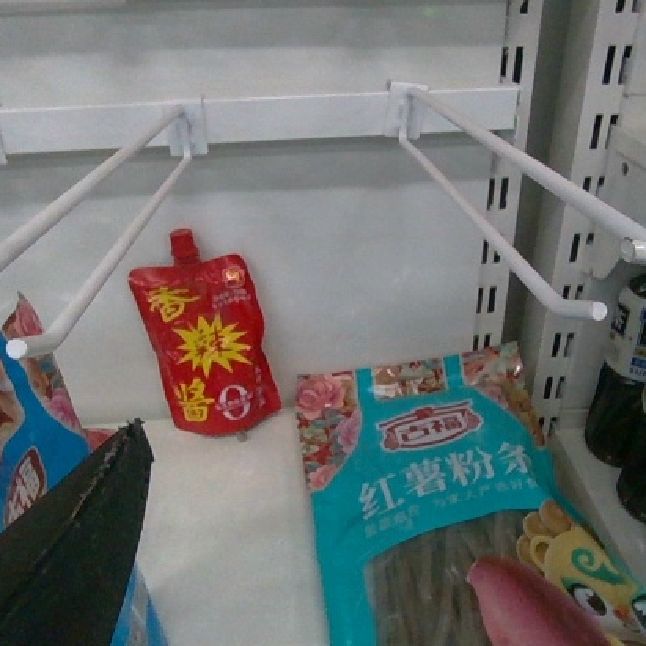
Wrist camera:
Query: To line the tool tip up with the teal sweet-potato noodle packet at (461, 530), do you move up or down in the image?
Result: down
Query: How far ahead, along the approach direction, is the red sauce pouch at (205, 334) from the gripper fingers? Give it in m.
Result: around 0.353 meters
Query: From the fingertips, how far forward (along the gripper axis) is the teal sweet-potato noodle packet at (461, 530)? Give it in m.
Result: around 0.193 meters
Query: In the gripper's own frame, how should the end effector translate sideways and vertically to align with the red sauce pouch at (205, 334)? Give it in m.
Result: left 0.124 meters, down 0.203 meters
